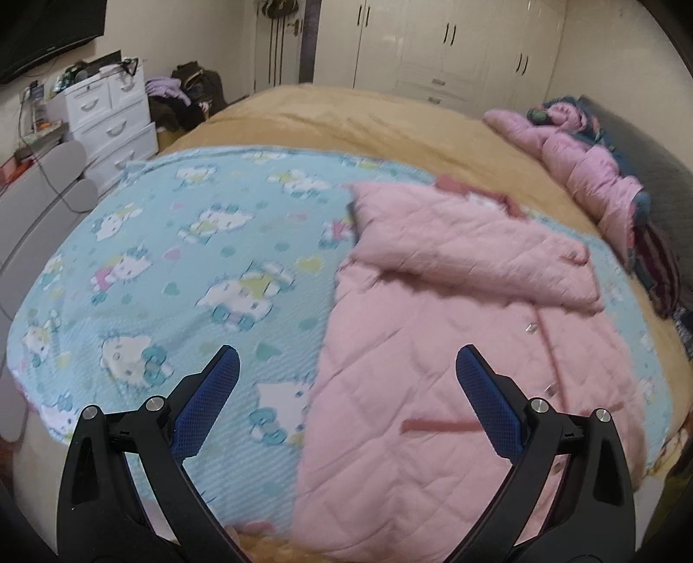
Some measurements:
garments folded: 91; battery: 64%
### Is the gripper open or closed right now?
The gripper is open, with its two fingers well apart.

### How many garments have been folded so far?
So far, 91 garments have been folded.

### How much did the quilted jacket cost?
The photo doesn't show a price, so I can't tell how much it cost.

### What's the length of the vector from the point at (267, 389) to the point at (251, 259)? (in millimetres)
169 mm

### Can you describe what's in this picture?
A two-fingered gripper is held over a bed where a pink quilted jacket is laid out on a light blue cartoon-print cover, with white drawers and cupboards in the background.

